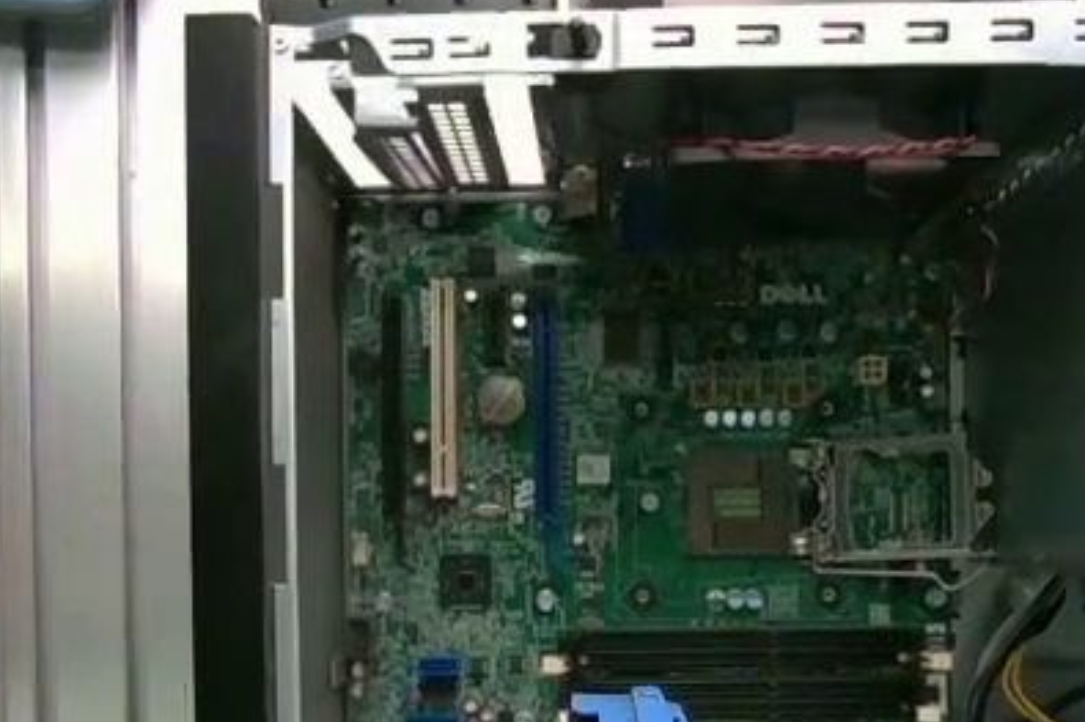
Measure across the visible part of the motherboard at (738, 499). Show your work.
Actual size ≈ 24.3 cm
Edge pixels: (350, 499), (976, 499)
Size in the image = 976 − 350 = 626 px
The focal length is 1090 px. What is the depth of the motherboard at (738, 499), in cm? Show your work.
Distance = focal length × actual size / size in the image = 1090 × 24.3 / 626 = 42.3 cm
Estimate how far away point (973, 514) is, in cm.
40.7
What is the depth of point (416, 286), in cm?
43.5
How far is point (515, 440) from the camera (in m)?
0.44
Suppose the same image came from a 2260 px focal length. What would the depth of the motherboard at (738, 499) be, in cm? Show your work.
Distance = focal length × actual size / size in the image = 2260 × 24.3 / 626 = 87.7 cm
